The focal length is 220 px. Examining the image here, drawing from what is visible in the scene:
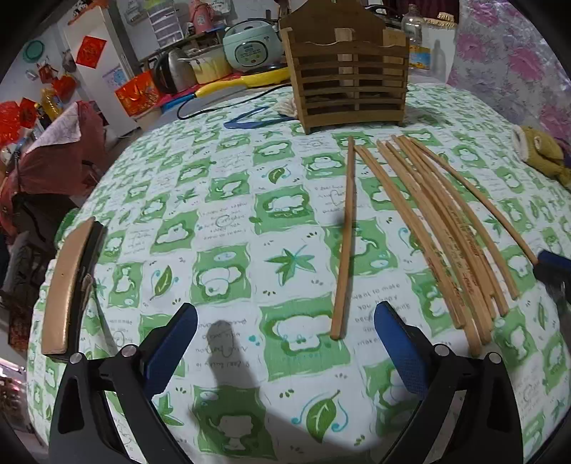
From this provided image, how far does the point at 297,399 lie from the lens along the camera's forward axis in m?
0.090

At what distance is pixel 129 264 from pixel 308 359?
16.9 centimetres

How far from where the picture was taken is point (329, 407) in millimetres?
85

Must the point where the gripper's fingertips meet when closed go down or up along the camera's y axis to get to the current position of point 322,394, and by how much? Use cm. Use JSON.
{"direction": "down", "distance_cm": 4.1}

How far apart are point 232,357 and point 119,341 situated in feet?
0.320

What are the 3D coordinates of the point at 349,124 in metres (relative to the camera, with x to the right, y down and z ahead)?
(0.082, -0.154, 0.247)

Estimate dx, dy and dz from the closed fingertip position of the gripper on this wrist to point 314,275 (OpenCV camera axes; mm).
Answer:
(17, -15, 2)

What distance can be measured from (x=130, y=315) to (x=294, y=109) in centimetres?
31.6

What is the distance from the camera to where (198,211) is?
18.5cm

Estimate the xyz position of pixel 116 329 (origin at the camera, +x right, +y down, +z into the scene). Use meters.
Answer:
(-0.134, 0.068, 0.124)

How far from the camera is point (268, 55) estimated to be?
0.572 m

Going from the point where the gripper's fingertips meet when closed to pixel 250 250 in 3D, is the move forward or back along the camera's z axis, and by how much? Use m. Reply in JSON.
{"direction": "forward", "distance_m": 0.020}

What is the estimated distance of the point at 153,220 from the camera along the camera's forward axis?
192 mm

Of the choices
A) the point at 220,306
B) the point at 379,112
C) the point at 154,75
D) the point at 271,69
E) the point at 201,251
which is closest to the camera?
the point at 220,306

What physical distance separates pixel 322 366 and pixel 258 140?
245 millimetres

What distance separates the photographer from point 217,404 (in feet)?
0.299

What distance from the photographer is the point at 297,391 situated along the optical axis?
9.3cm

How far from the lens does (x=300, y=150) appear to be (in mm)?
220

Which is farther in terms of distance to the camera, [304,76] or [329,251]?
[304,76]

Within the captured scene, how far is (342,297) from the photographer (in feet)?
0.396

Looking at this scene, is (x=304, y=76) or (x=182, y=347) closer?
(x=182, y=347)

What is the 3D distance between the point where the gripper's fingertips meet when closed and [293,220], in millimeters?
61

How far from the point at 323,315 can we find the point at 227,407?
7.6cm

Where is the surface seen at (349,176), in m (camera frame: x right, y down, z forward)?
(0.056, -0.059, 0.182)

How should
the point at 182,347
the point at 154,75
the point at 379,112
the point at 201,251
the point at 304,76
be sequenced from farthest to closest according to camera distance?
the point at 154,75 → the point at 379,112 → the point at 304,76 → the point at 201,251 → the point at 182,347

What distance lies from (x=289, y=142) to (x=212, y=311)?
0.196 metres

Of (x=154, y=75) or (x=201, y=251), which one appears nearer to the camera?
(x=201, y=251)
